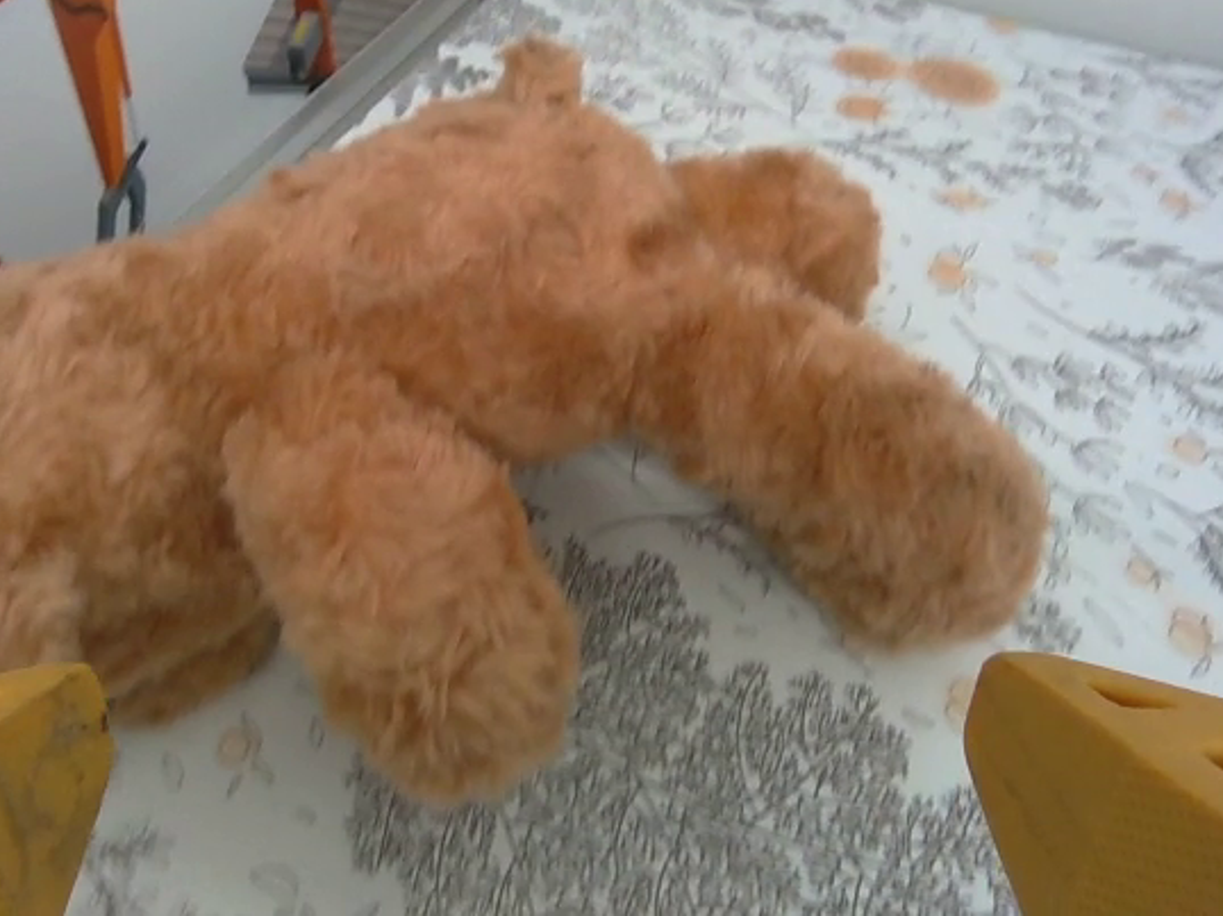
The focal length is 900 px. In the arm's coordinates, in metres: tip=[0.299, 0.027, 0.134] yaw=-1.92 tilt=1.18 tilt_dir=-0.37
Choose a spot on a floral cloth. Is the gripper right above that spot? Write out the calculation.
Floral cloth: pixel (751, 767)
Spot straight below the gripper: below the picture
Gap right in the picture ≈ 0.057 m
Gap up in the picture ≈ 0.038 m
Picture right, in the arm's axes = (cos(yaw), sin(yaw)) = (cos(-1.92), sin(-1.92)) = (-0.342, -0.940)
Picture up, in the arm's axes = (-sin(yaw), cos(yaw)) = (0.940, -0.342)
Move = gap right * picture right + gap up * picture up = 0.057 * (-0.342, -0.940) + 0.038 * (0.940, -0.342) = (0.016, -0.067) m
Target = tip + move = (0.299, 0.027) + (0.016, -0.067) = (0.315, -0.040) m
Length of the move = sqrt(0.016^2 + (-0.067)^2) = 0.069 m
Lined up (within 0.02 m)? 0.069 >= 0.02, so no
